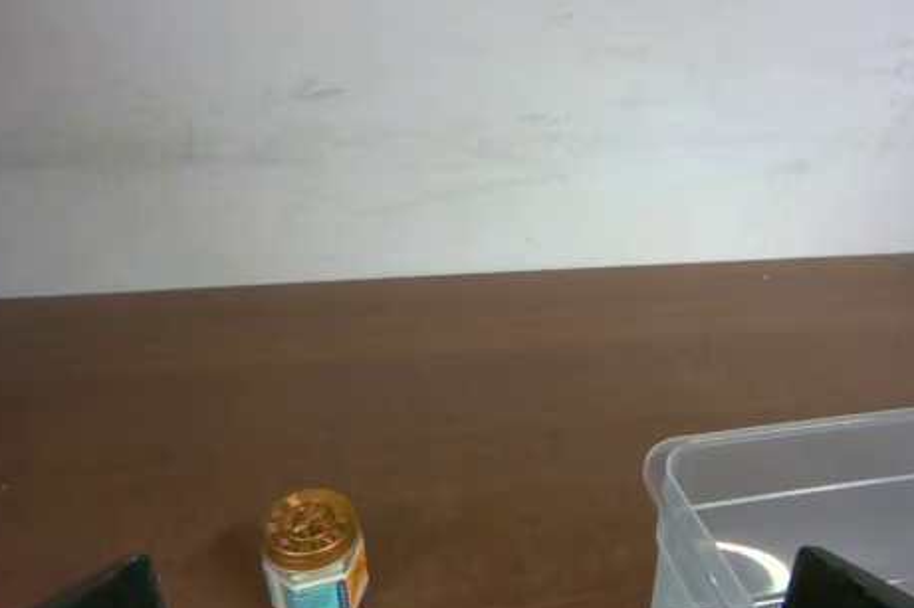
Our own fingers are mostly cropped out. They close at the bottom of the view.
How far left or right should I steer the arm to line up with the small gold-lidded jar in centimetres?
Left 6.9cm
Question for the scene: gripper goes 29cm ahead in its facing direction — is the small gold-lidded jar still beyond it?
No
